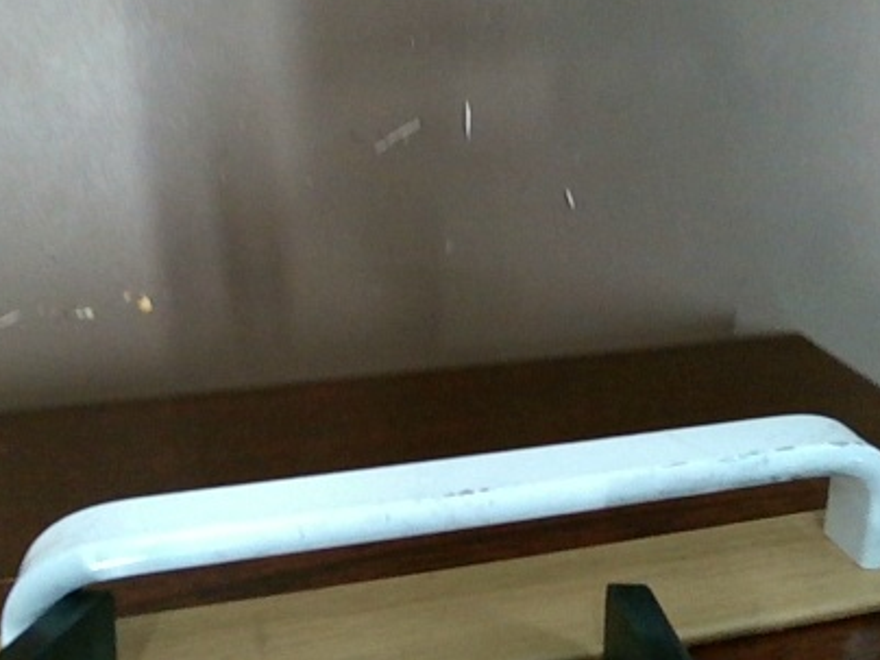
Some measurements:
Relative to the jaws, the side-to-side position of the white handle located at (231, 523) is 0.019 metres left.
